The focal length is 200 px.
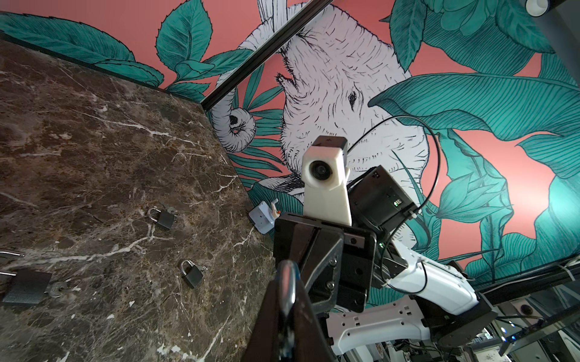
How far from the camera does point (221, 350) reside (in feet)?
1.266

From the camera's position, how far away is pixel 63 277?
0.261 metres

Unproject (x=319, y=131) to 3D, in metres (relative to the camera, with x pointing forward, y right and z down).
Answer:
(0.732, 0.126, -0.145)

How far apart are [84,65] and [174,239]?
1.338ft

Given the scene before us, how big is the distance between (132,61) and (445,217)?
99.5 cm

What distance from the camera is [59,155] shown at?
0.319 m

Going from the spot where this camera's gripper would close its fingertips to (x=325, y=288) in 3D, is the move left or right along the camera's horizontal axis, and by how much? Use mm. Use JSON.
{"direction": "right", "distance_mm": 38}

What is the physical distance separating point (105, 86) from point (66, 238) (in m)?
0.332

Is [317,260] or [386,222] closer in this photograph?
[317,260]

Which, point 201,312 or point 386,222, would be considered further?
point 201,312

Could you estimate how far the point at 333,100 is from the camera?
70.8 cm

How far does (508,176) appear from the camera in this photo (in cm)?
57.8

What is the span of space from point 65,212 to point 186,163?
0.281m

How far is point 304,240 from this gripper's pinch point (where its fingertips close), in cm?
9.0

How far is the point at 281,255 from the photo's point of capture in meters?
0.223

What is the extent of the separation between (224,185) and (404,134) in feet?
1.956

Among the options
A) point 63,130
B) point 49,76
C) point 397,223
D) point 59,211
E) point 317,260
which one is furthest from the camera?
point 49,76

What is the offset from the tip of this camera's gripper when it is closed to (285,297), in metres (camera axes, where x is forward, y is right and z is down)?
(-0.016, 0.001, -0.007)

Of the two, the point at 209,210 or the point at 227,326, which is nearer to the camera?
the point at 227,326

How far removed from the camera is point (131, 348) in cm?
28.2

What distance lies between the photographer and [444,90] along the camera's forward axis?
0.603 metres

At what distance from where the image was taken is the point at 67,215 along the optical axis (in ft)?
0.957

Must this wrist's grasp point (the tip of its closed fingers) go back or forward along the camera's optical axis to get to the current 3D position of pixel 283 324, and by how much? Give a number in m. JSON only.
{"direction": "back", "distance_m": 0.024}

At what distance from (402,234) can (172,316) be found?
0.680 metres

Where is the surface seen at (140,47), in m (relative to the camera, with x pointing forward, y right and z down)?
(0.513, -0.362, -0.299)

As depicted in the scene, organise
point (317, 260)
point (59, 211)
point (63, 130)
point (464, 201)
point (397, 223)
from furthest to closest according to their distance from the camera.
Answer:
point (464, 201), point (63, 130), point (59, 211), point (397, 223), point (317, 260)

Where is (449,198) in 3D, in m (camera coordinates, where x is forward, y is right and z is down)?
(0.628, 0.514, 0.069)
